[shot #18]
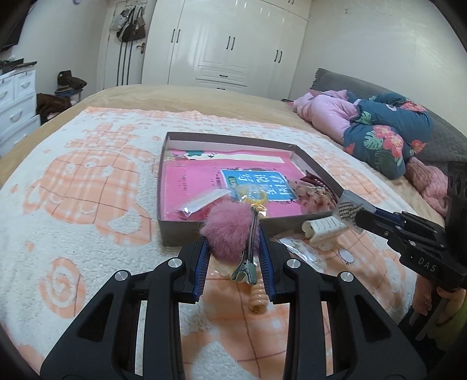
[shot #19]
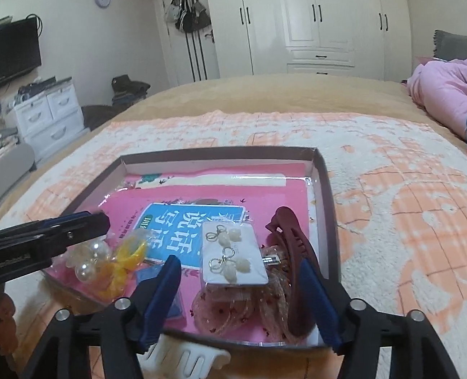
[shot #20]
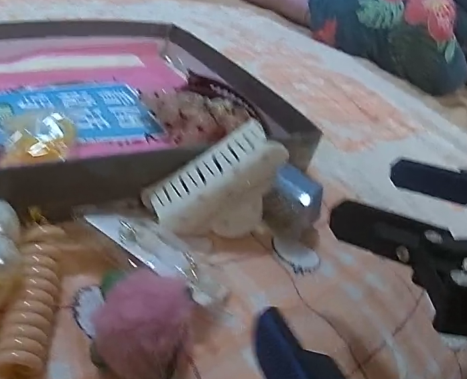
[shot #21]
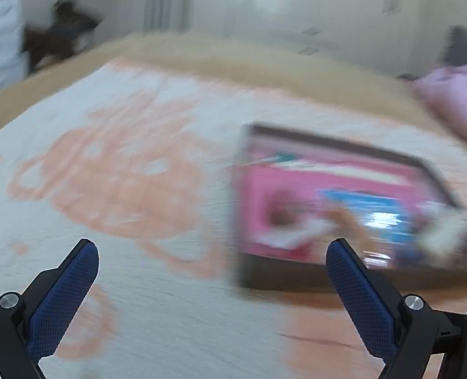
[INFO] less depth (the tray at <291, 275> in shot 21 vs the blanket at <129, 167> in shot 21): the tray
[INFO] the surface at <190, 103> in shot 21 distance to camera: 18.6 in
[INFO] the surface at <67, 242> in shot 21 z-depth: 7.8 in
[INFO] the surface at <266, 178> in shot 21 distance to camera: 12.9 in
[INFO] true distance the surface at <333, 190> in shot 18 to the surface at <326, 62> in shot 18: 100.2 in
